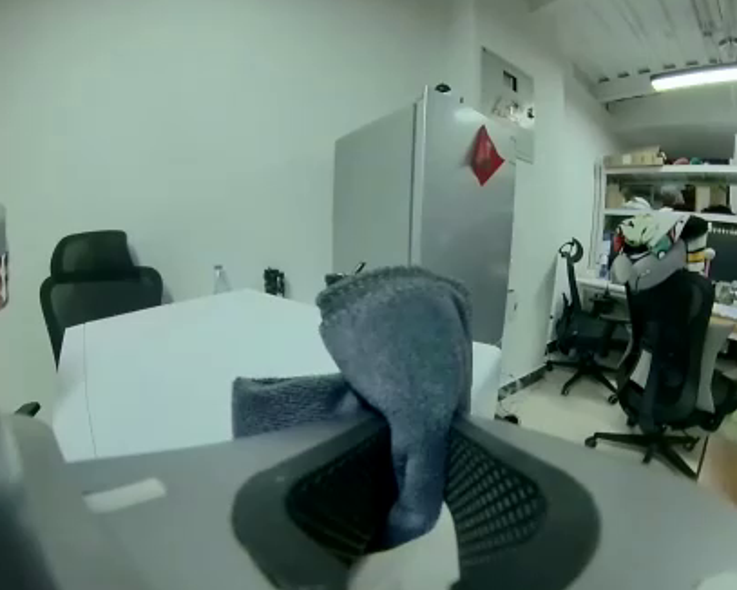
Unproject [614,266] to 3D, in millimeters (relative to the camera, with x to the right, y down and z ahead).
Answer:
(983, -103, 819)

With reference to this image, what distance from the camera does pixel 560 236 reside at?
5.288ft

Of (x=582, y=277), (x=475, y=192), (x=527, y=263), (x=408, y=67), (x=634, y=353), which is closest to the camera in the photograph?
(x=475, y=192)

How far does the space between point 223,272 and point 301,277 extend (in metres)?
0.329

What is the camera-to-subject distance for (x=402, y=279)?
4.01 inches

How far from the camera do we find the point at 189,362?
0.775 feet

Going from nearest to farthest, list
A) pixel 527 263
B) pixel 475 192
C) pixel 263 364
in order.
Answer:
pixel 263 364 → pixel 475 192 → pixel 527 263

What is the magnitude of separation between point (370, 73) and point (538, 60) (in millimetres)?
1181

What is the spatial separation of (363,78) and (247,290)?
1199 millimetres

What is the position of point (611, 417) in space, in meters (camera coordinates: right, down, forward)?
(1.513, 0.839, 1.255)

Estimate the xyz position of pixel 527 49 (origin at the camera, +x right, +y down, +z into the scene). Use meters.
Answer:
(0.924, -1.563, 1.140)

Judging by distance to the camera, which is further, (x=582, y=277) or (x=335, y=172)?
(x=582, y=277)

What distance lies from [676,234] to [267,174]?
1.585 metres

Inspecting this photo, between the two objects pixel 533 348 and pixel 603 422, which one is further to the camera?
pixel 533 348

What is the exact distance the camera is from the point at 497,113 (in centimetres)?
116.4

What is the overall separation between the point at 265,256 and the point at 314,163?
45.1 cm

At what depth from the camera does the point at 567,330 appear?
1.565 m

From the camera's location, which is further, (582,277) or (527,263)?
(582,277)

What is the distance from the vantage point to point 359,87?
111.5 centimetres

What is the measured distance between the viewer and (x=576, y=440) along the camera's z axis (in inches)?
46.24

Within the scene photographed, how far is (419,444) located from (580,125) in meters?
3.023

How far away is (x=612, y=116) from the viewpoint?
196.9cm

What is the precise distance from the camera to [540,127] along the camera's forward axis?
130.9cm
